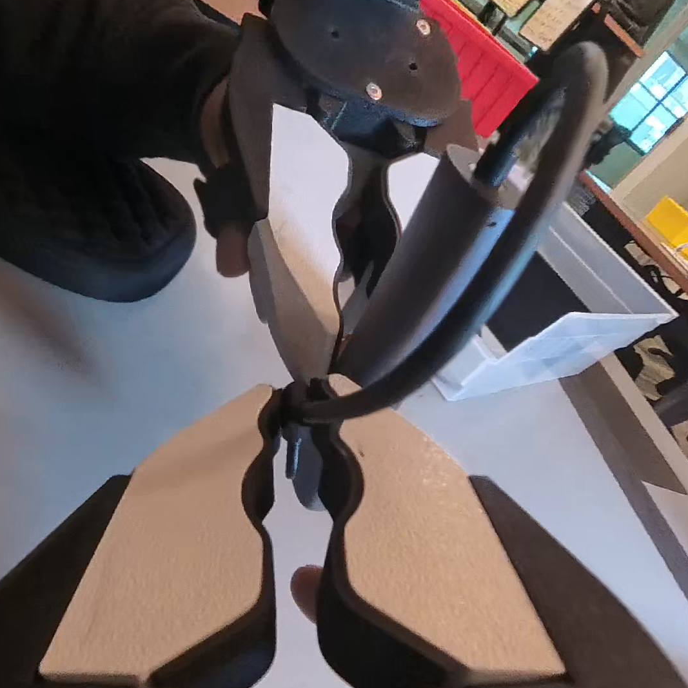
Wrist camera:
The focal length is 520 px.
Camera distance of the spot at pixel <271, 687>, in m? Approximately 0.167 m.
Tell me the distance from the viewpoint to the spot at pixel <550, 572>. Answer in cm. 7.5 cm.
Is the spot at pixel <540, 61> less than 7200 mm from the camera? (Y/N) Y
